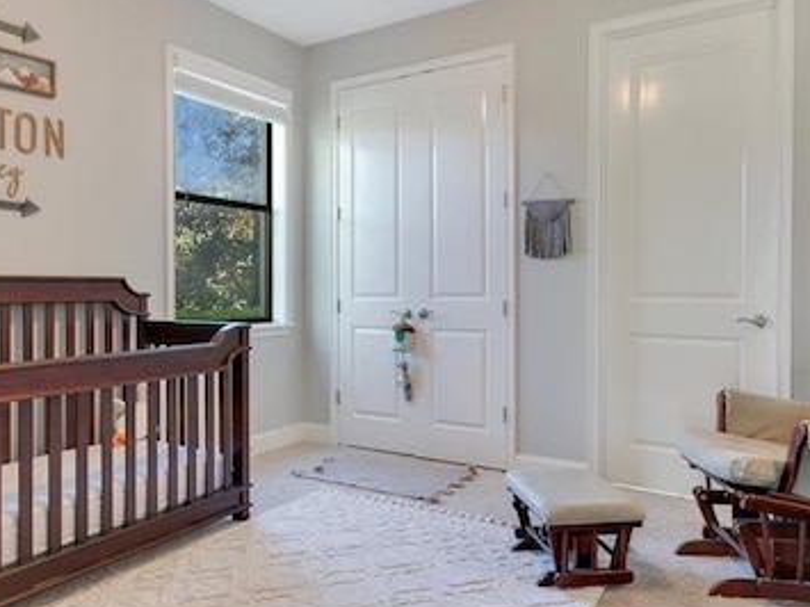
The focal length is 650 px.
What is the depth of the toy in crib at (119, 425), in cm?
276.6
